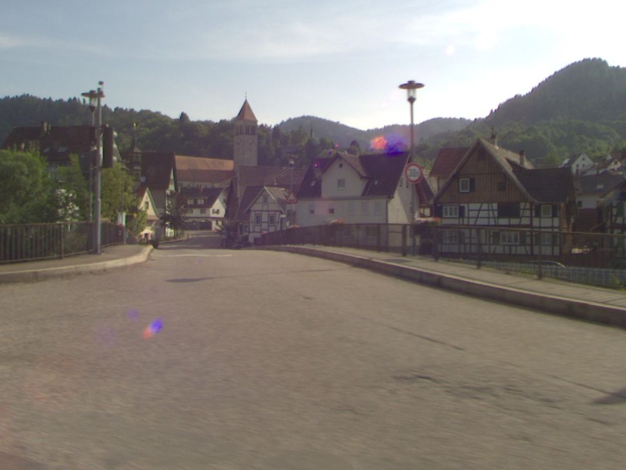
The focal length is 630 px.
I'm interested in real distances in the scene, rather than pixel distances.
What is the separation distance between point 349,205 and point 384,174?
5231 mm

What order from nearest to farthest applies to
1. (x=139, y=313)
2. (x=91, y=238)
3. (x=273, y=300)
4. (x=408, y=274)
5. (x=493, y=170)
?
1. (x=139, y=313)
2. (x=273, y=300)
3. (x=408, y=274)
4. (x=91, y=238)
5. (x=493, y=170)

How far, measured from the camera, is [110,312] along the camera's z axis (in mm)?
9049

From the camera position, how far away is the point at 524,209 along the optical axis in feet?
202

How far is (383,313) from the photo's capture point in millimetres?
9336

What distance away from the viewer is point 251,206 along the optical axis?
77865mm

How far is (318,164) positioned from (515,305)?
69101mm

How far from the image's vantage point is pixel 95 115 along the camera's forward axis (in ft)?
66.1

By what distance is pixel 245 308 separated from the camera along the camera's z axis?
31.8ft

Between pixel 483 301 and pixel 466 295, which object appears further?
pixel 466 295

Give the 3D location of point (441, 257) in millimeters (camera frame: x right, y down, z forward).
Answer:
(3227, 546, 16417)

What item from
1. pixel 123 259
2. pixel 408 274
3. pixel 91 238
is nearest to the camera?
pixel 408 274

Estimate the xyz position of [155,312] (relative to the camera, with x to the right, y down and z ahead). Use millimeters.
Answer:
(-2289, 1081, 9061)

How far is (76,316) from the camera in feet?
28.7

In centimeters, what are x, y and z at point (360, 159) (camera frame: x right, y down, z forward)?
(562, -863, 7586)

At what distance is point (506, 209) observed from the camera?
2448 inches

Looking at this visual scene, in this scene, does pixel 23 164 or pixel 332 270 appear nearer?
pixel 332 270

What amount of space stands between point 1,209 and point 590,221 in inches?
2471

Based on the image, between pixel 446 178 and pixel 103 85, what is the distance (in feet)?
171

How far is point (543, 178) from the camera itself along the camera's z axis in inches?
2438

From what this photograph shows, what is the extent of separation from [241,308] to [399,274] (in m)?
6.20

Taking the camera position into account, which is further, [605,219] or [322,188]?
[322,188]

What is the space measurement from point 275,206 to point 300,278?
6239 centimetres
